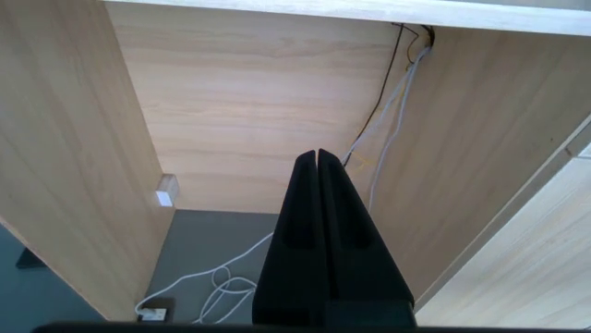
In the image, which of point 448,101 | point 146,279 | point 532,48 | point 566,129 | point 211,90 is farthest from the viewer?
point 146,279

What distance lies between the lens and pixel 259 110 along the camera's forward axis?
2.843ft

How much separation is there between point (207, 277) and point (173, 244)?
17.9cm

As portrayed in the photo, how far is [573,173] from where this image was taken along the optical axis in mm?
372

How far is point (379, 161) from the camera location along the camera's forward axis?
3.160ft

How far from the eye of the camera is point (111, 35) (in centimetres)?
71.2

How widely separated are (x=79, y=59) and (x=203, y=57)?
0.255 m

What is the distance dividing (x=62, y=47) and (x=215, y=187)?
609mm

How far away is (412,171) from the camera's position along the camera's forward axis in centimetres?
73.5

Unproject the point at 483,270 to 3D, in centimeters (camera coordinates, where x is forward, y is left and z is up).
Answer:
(54.4, -32.8, -16.7)

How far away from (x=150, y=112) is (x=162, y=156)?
0.560 ft

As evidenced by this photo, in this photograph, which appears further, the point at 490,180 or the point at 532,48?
the point at 490,180

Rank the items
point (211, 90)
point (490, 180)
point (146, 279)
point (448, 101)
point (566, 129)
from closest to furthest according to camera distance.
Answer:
point (566, 129) < point (490, 180) < point (448, 101) < point (211, 90) < point (146, 279)

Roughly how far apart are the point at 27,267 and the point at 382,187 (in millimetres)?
1132

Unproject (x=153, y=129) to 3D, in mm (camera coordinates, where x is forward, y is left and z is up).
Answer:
(919, 418, 131)

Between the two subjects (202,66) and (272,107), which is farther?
(272,107)

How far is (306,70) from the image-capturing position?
0.779 meters

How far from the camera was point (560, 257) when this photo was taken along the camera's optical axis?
518 millimetres

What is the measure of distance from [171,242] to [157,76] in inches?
22.83

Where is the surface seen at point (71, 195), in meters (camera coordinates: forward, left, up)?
(0.623, 0.447, -0.042)

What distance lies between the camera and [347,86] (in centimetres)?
80.7

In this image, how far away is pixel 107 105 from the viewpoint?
717mm

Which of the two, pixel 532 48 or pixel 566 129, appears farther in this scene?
pixel 532 48
